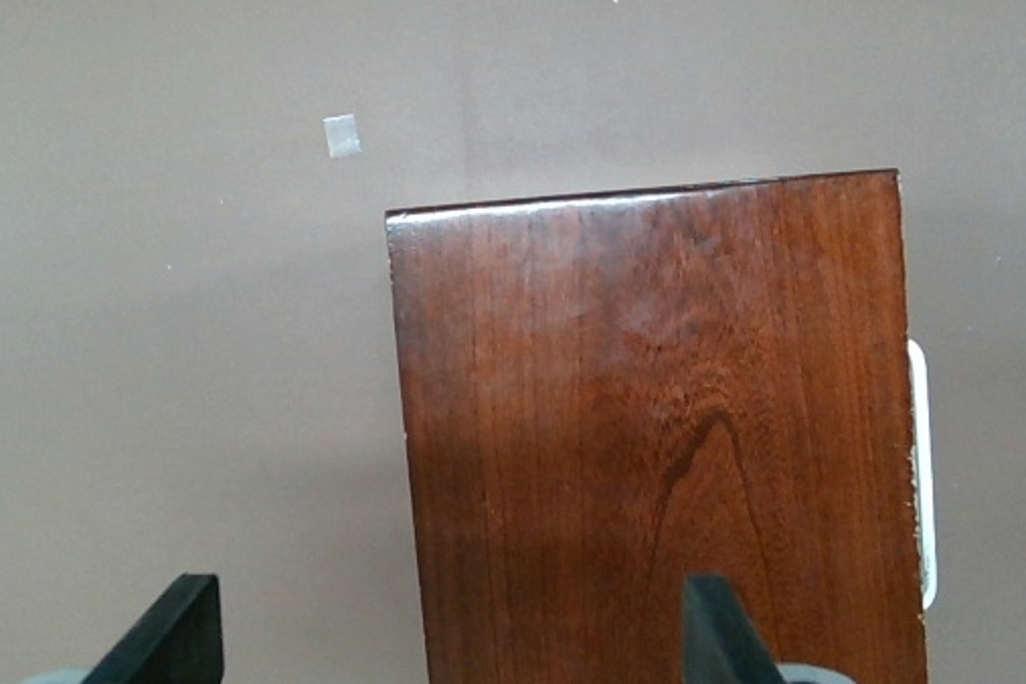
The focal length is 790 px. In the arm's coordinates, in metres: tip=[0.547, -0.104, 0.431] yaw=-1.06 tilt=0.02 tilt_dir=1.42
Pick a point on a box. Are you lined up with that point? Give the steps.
Box: at (658, 458)
Where the gripper would land: (489, 394)
Offset right in the image ≈ 0.084 m
Offset up in the image ≈ -0.034 m
Image right, in the arm's axes = (cos(yaw), sin(yaw)) = (cos(-1.06), sin(-1.06)) = (0.489, -0.872)
Image up, in the arm's axes = (-sin(yaw), cos(yaw)) = (0.872, 0.489)
Move = offset right * image right + offset up * image up = 0.084 * (0.489, -0.872) + (-0.034) * (0.872, 0.489) = (0.011, -0.090) m
Goal = tip + move = (0.547, -0.104) + (0.011, -0.090) = (0.558, -0.194) m
Length of the move = sqrt(0.011^2 + (-0.090)^2) = 0.091 m
Lined up (within 0.02 m)? 0.091 >= 0.02, so no
